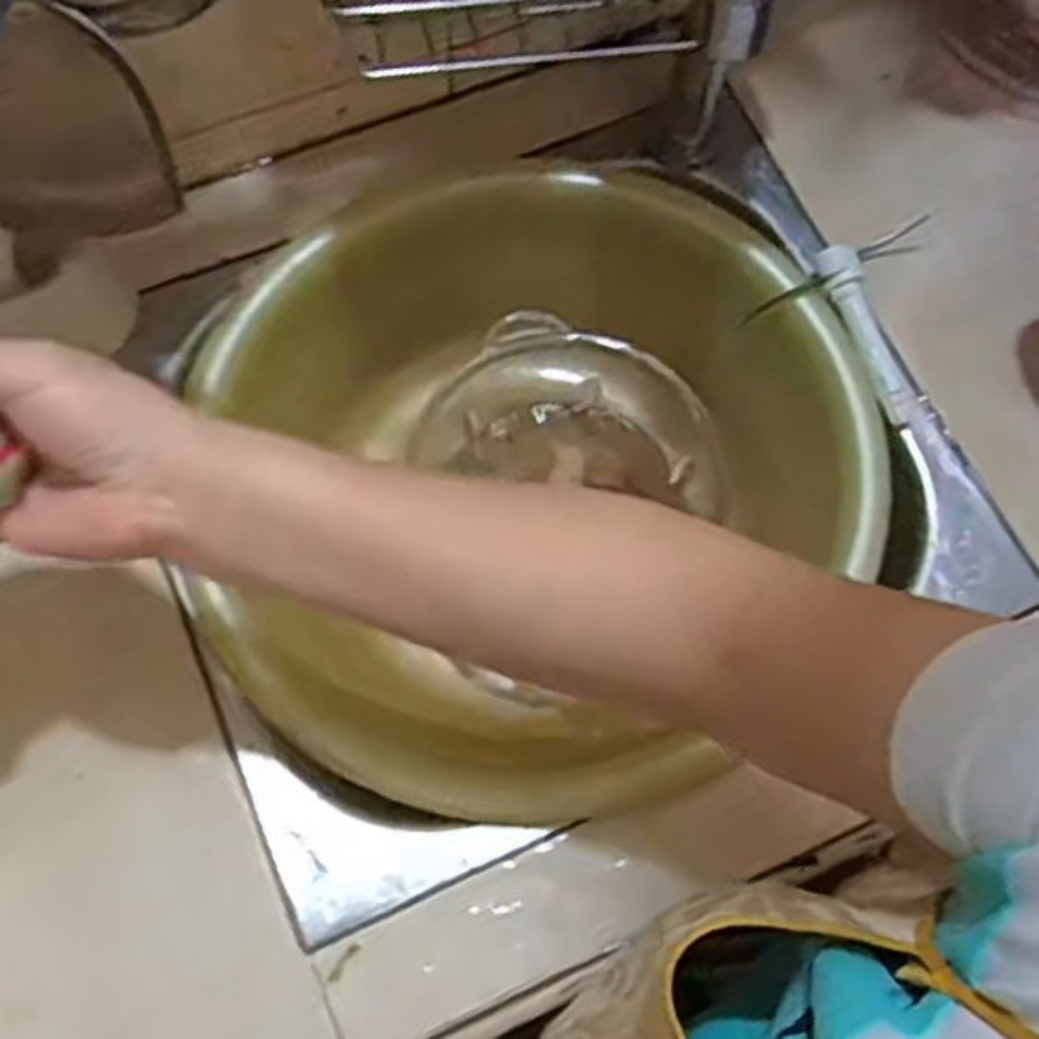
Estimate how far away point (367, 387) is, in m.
0.582
